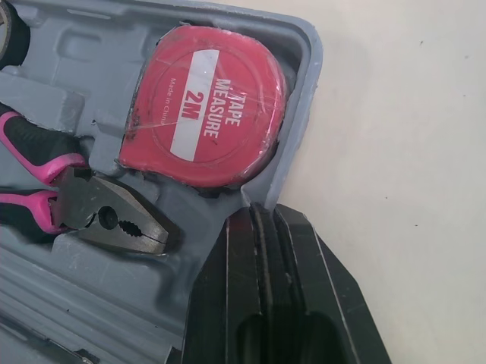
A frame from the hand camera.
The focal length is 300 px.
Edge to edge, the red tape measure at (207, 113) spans 5.0 centimeters.
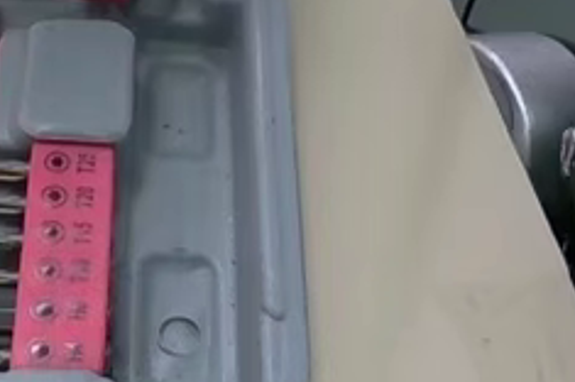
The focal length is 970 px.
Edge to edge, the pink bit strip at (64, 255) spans 1.7 centimeters.
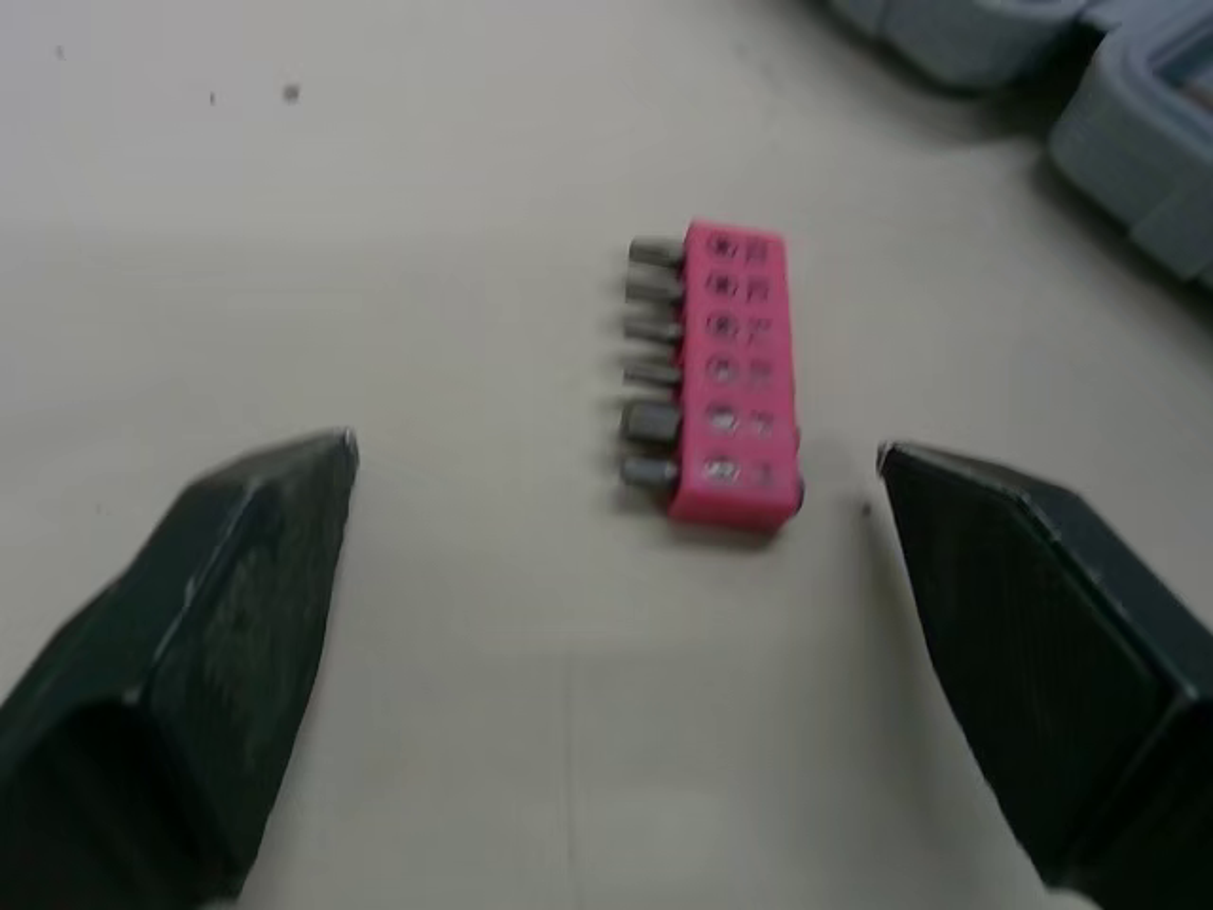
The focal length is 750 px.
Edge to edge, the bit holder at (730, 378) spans 2.7 centimeters.
